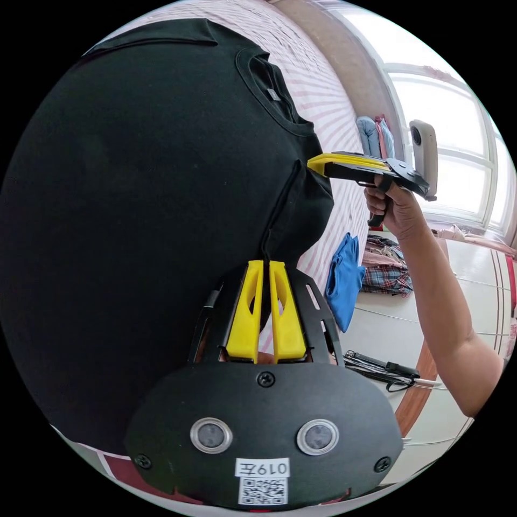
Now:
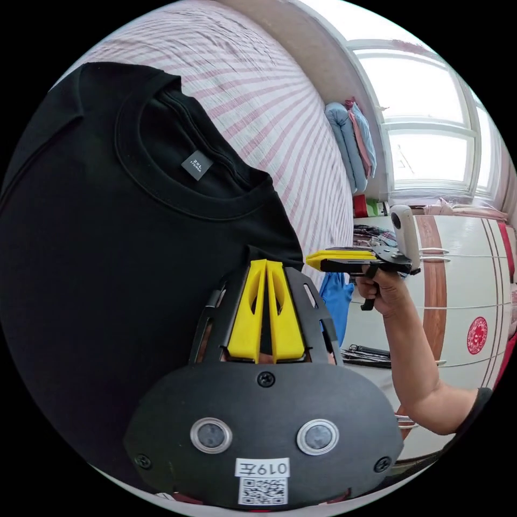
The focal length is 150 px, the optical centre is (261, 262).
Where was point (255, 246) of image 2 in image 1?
[298, 157]
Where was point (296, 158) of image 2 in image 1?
[329, 133]
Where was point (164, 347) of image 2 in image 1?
[219, 164]
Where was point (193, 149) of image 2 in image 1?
[272, 87]
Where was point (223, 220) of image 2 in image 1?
[283, 127]
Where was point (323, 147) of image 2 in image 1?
[350, 142]
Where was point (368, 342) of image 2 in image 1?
[366, 352]
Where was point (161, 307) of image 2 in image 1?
[233, 138]
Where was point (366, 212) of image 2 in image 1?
[382, 226]
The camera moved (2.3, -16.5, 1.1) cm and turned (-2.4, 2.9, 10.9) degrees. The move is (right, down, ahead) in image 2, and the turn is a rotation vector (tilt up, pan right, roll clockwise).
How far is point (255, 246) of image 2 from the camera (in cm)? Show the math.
Match in image 1: (298, 157)
Lens distortion: too large to triangulate
Depth by eye ≈ 18.9 cm
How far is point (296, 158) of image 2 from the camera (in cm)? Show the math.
Match in image 1: (329, 133)
Lens distortion: too large to triangulate
Depth by eye ≈ 27.4 cm
